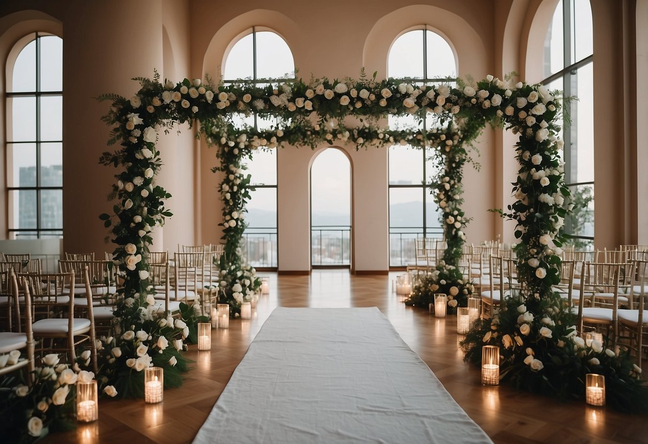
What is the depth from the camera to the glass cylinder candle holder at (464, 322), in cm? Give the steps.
Opposite edges: (463, 307), (463, 334)
Real size parallel to the image plane: about 30.5 cm
Size in the image = 334 - 307 = 27 px
Focal length: about 480 px
Distance = focal length * real size / size in the image = 480 * 30.5 / 27 = 542.2 cm
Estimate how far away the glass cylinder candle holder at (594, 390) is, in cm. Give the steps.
Opposite edges: (595, 373), (595, 406)
Real size parallel to the image plane: about 22.0 cm
Size in the image = 406 - 373 = 33 px
Distance = focal length * real size / size in the image = 480 * 22.0 / 33 = 320.0 cm
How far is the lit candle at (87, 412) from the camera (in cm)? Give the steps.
Opposite edges: (87, 400), (87, 422)
Real size parallel to the image plane: about 14.1 cm
Size in the image = 422 - 400 = 22 px
Distance = focal length * real size / size in the image = 480 * 14.1 / 22 = 307.6 cm
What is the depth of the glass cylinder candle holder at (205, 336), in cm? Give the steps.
Opposite edges: (204, 322), (204, 351)
Real size parallel to the image plane: about 28.4 cm
Size in the image = 351 - 322 = 29 px
Distance = focal length * real size / size in the image = 480 * 28.4 / 29 = 470.1 cm
